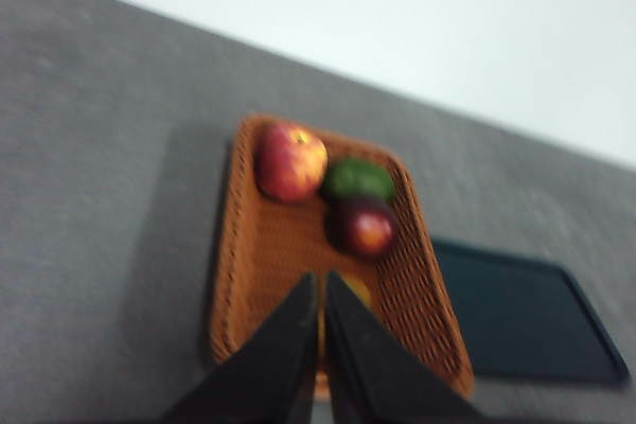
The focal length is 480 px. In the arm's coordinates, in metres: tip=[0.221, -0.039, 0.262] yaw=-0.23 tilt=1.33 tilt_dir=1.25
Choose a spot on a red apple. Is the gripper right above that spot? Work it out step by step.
Red apple: at (290, 154)
Going straight down, the gripper lands: below the picture
Offset right in the picture ≈ 0.026 m
Offset up in the picture ≈ 0.294 m
Picture right, in the arm's axes = (cos(yaw), sin(yaw)) = (cos(-0.23), sin(-0.23)) = (0.974, -0.228)
Picture up, in the arm's axes = (-sin(yaw), cos(yaw)) = (0.228, 0.974)
Move = offset right × picture right + offset up × picture up = 0.026 × (0.974, -0.228) + 0.294 × (0.228, 0.974) = (0.092, 0.280) m
Target = tip + move = (0.221, -0.039) + (0.092, 0.280) = (0.313, 0.241) m
Distance to move = √(0.092² + 0.280²) = 0.295 m
Lined up (within 0.02 m)? 0.295 ≥ 0.02, so no
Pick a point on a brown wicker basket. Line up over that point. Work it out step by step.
Brown wicker basket: at (275, 243)
Going straight down, the gripper lands: below the picture
Offset right in the picture ≈ 0.035 m
Offset up in the picture ≈ 0.242 m
Picture right, in the arm's axes = (cos(yaw), sin(yaw)) = (cos(-0.23), sin(-0.23)) = (0.974, -0.228)
Picture up, in the arm's axes = (-sin(yaw), cos(yaw)) = (0.228, 0.974)
Move = offset right × picture right + offset up × picture up = 0.035 × (0.974, -0.228) + 0.242 × (0.228, 0.974) = (0.089, 0.228) m
Target = tip + move = (0.221, -0.039) + (0.089, 0.228) = (0.310, 0.189) m
Distance to move = √(0.089² + 0.228²) = 0.245 m
Lined up before the move (within 0.02 m)? 0.245 ≥ 0.02, so no
